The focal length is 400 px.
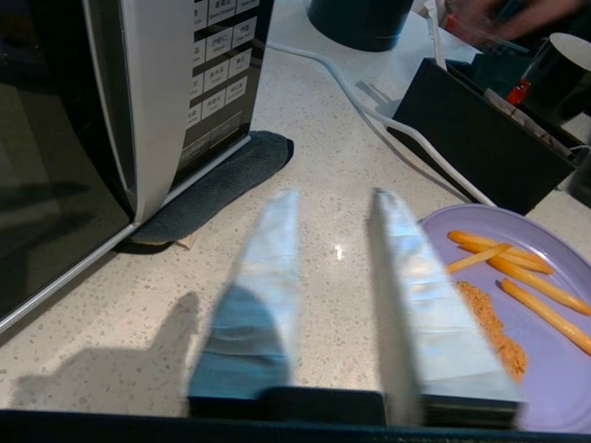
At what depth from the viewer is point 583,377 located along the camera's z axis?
11.93 inches

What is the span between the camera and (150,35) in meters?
0.142

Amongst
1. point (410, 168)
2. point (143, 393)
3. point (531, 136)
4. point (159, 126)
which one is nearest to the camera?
point (159, 126)

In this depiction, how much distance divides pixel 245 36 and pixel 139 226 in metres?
0.144

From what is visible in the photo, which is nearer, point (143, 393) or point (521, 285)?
point (143, 393)

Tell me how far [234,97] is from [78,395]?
209 mm

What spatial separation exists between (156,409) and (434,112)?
1.161ft

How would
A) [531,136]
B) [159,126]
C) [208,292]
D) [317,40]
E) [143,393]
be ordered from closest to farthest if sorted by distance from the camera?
1. [159,126]
2. [143,393]
3. [208,292]
4. [531,136]
5. [317,40]

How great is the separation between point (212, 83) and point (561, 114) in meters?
0.388

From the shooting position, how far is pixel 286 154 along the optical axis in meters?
0.360

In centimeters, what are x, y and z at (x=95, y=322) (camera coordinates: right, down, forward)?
(-12.7, 6.4, 25.1)

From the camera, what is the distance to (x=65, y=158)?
0.582 feet

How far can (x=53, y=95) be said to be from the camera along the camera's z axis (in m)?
0.155

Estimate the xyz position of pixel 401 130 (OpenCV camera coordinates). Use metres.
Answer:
(0.111, -0.096, 0.417)

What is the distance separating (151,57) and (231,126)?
15.3 centimetres

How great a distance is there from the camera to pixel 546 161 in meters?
0.344

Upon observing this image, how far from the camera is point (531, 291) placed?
345mm

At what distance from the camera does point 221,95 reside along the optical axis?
0.260 m

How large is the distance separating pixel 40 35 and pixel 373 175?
0.309 m

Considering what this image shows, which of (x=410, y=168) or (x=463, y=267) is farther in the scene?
(x=410, y=168)

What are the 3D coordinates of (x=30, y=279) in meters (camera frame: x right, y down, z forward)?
(-0.133, 0.029, 0.197)

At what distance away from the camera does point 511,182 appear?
376 mm

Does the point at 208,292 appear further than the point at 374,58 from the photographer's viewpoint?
No
